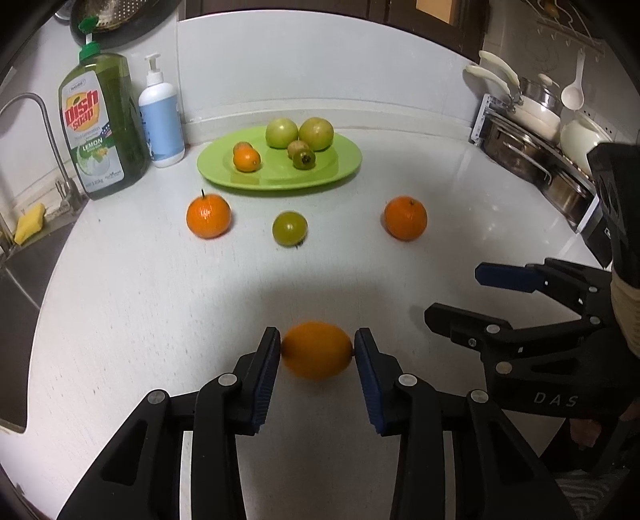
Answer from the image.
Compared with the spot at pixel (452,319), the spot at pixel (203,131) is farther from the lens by 233 millimetres.
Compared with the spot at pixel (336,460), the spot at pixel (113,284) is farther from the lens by 59 millimetres.
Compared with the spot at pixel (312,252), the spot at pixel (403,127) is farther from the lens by 266 millimetres.
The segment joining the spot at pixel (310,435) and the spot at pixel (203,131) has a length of 460 millimetres.
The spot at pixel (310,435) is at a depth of 115 millimetres.
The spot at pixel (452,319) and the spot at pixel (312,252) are 123 millimetres apart.
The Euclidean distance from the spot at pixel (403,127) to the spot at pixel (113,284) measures 598 millimetres.
